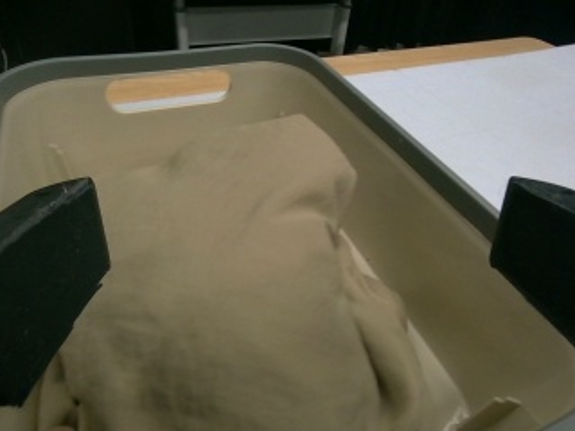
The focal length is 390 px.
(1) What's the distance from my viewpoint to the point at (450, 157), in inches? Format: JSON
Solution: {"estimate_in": 15.3}
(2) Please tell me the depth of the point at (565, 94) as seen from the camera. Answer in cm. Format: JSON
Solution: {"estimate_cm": 52.2}
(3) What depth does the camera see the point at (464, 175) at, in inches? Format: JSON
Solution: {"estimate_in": 14.4}
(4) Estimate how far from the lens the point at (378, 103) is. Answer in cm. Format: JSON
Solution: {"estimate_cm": 46.2}
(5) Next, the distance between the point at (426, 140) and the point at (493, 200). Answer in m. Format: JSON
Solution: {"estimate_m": 0.098}
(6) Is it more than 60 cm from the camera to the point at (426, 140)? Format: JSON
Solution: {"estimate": false}
